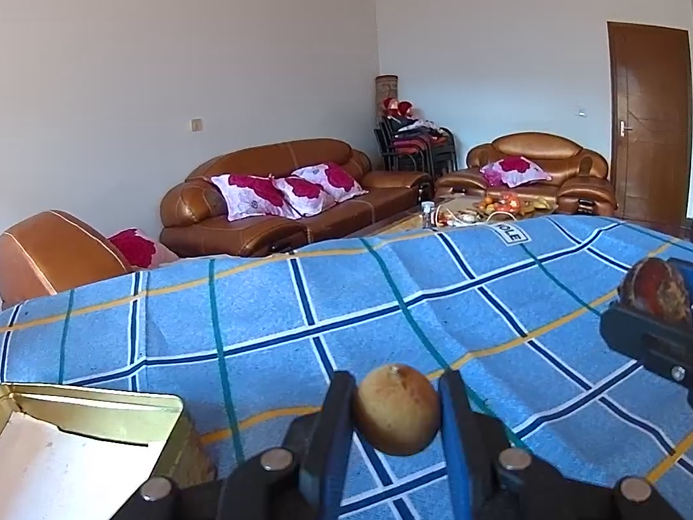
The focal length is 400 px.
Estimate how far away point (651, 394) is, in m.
0.233
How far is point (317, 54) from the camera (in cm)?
330.4
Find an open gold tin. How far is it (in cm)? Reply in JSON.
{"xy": [79, 400], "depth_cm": 19.3}
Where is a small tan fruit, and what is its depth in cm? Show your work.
Position in the image: (396, 409)
Opposite edges: (354, 410), (440, 410)
Size in pixels = 440 - 354 = 86 px
Physical size ≈ 2.3 cm
Depth = focal length * physical size / size in pixels = 400 * 2.3 / 86 = 10.7 cm
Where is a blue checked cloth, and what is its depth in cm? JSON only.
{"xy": [289, 318], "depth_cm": 31.4}
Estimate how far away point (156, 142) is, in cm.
216.5
